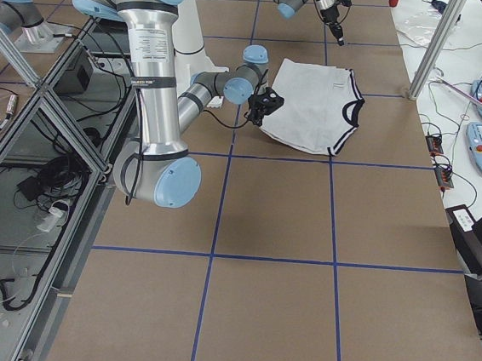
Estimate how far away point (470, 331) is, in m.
0.897
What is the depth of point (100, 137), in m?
2.227
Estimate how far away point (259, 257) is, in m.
1.019
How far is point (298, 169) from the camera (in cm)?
121.7
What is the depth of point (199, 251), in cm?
103.0
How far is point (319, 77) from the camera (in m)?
1.514
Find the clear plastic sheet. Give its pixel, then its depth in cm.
(421, 25), 197.2 cm
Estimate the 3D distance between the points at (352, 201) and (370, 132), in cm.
35.4
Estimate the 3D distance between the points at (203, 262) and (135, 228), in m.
0.272
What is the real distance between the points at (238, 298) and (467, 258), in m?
0.800
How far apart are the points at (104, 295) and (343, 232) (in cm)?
77.9
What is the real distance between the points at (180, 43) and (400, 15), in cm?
153.7
